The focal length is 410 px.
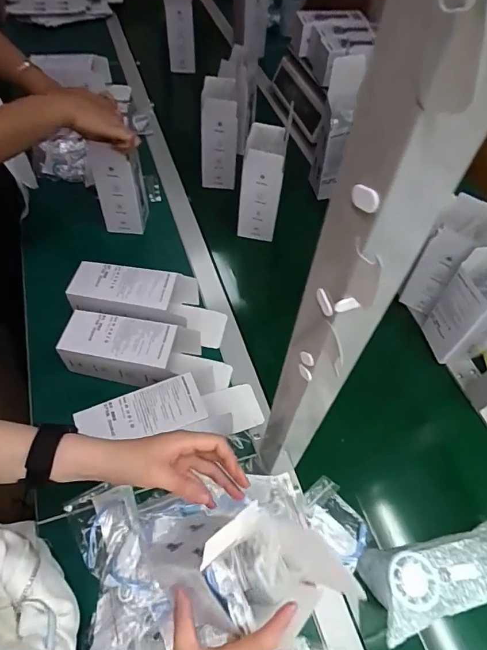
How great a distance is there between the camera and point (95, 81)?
1085mm

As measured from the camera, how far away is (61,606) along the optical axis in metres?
0.362

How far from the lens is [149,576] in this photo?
47.4 centimetres

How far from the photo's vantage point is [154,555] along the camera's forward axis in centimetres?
47.9

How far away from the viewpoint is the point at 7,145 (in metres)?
0.555

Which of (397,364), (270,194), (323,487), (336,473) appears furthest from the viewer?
(336,473)

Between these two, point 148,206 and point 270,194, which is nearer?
point 270,194

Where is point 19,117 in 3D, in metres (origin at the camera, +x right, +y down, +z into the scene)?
(-0.299, -0.277, 0.548)

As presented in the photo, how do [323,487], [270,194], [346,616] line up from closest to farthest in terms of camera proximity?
[346,616], [323,487], [270,194]

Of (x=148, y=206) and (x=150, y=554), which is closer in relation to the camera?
(x=150, y=554)

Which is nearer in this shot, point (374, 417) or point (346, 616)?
point (346, 616)

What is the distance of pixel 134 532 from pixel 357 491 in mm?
603

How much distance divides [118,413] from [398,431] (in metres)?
0.609

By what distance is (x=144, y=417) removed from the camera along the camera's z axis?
0.529 metres

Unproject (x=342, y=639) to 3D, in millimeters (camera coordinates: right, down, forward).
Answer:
(111, 350, 449)

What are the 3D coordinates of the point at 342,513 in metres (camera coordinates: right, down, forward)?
(0.130, 0.248, 0.533)

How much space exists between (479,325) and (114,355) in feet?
1.701

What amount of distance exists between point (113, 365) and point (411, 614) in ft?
1.539

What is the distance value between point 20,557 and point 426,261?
0.646 meters

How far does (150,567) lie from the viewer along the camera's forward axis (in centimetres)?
47.3

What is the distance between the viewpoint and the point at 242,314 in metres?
1.004

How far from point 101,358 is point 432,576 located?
1.600 ft

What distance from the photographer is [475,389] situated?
2.024 ft
